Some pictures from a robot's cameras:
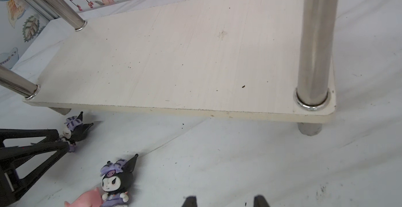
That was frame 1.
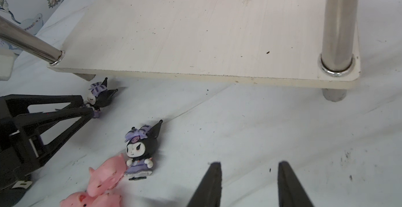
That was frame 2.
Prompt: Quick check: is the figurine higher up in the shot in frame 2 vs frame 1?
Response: yes

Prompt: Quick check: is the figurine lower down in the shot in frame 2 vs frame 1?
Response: no

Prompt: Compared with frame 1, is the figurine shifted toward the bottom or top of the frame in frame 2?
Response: top

